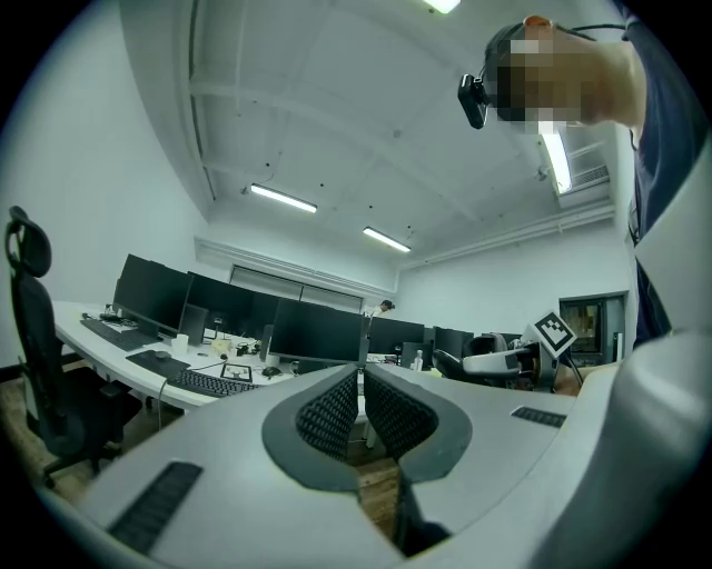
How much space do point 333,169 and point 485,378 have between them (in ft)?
10.67

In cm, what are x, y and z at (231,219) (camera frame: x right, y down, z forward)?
(-290.8, -148.3, 325.8)

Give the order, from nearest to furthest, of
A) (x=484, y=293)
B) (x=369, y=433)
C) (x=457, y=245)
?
(x=369, y=433) → (x=484, y=293) → (x=457, y=245)

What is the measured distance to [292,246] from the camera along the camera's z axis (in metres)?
3.81

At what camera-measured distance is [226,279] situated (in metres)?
3.30

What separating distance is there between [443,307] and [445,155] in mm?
2983

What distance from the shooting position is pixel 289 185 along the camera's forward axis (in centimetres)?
296.7

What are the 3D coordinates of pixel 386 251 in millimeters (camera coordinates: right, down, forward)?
(901, -933, 4929)

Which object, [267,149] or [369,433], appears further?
[267,149]

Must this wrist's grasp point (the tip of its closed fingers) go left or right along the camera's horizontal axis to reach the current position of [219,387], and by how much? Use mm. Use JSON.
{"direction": "left", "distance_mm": 540}

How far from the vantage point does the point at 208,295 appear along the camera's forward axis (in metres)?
1.01

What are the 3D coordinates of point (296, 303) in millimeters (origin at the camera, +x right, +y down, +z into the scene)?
(-349, 124, 941)

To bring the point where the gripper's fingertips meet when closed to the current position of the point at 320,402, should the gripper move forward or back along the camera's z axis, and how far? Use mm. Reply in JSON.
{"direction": "back", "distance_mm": 42}

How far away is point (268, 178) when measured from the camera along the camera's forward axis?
9.112 ft

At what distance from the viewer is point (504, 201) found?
224.9cm

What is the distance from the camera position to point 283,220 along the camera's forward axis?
3778 millimetres

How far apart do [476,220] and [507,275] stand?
4.136ft

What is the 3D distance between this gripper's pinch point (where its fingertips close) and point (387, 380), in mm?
29

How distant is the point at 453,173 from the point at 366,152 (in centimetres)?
139.4

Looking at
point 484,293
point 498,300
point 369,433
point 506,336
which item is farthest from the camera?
point 484,293

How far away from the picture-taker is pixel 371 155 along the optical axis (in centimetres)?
222.2

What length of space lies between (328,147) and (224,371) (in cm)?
297.8

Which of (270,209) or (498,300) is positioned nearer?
(498,300)

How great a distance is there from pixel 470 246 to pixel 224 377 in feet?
13.39

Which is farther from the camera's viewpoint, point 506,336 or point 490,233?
point 490,233

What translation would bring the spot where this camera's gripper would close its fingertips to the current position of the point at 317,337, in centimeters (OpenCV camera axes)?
(-23.5, 26.7, 83.2)

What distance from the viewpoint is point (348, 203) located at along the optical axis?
3346 mm
